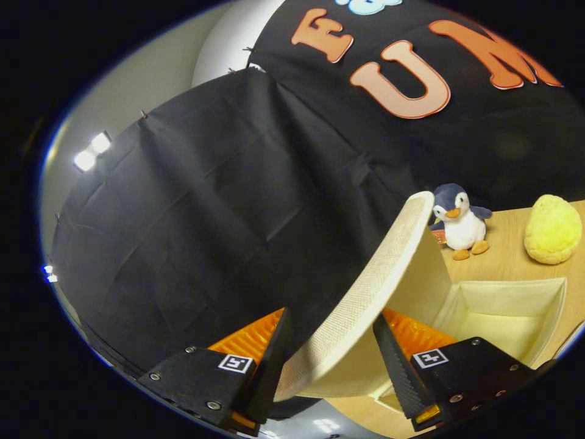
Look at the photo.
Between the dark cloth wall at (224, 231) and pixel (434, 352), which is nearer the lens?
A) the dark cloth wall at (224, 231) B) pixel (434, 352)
B) pixel (434, 352)
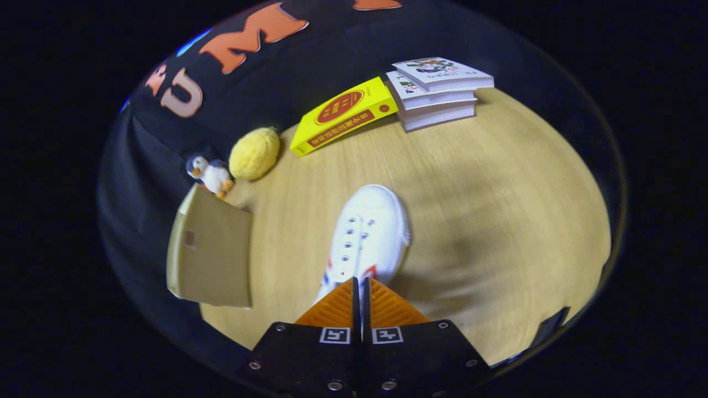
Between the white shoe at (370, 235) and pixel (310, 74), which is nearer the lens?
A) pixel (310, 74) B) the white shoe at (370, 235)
B) the white shoe at (370, 235)
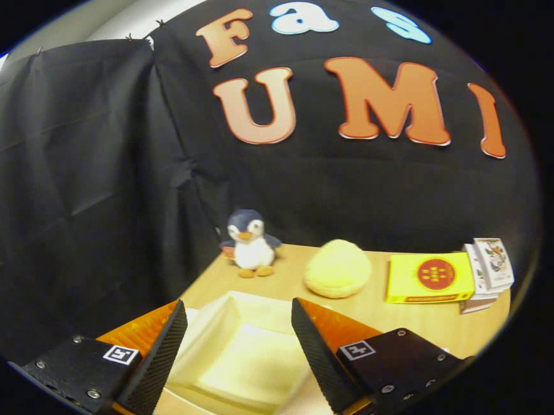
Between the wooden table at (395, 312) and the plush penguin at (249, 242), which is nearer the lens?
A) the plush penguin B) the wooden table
B) the wooden table
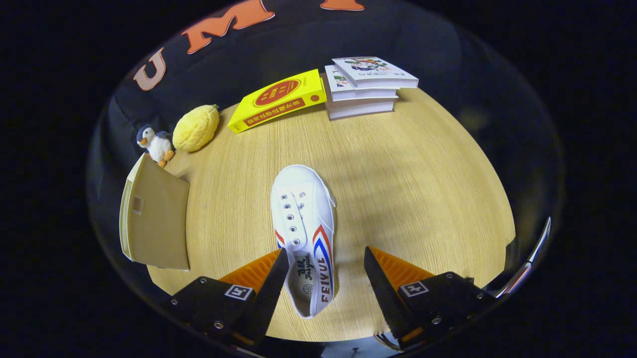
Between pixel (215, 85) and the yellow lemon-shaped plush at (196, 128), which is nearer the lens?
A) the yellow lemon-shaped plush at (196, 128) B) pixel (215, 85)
A) the yellow lemon-shaped plush at (196, 128)
